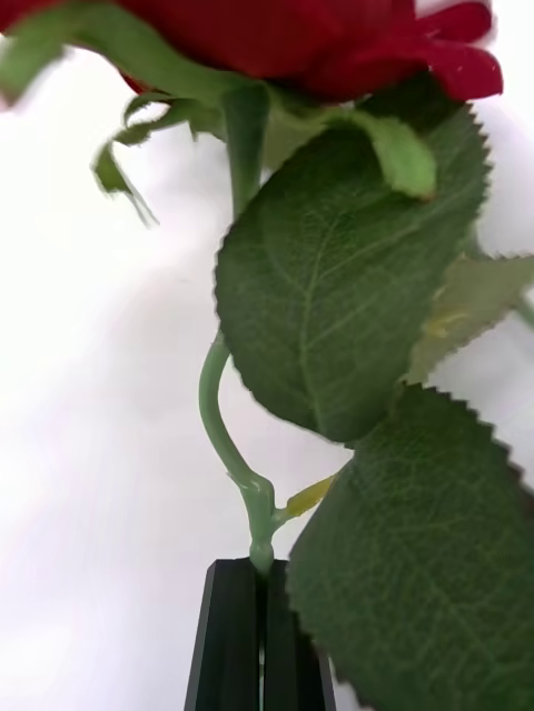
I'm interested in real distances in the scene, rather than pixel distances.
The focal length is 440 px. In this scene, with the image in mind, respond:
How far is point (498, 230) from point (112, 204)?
0.495 feet

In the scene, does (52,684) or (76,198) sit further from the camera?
(76,198)

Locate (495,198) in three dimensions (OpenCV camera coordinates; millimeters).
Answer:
(91, -62, 171)

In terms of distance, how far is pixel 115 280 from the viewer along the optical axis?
165 millimetres

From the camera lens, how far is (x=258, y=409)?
0.517 ft

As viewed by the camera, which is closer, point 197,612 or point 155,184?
point 197,612

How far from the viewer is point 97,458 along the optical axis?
15.5 cm

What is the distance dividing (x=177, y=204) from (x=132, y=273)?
0.106 ft

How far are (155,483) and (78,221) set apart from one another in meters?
0.10

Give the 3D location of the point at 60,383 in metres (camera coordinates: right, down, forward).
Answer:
(-0.074, 0.010, 0.159)

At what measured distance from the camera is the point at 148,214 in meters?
0.17

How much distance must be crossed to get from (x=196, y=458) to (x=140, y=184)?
0.11 m

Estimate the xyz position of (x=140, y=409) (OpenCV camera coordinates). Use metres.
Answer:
(-0.045, 0.019, 0.158)

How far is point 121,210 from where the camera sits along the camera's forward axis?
169 millimetres

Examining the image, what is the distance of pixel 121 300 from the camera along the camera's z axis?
16.4cm

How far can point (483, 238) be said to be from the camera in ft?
0.55

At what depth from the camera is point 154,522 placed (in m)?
0.15

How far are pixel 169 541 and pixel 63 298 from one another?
0.10 meters

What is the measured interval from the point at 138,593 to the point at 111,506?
0.102ft

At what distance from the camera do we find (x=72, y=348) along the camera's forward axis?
0.16m
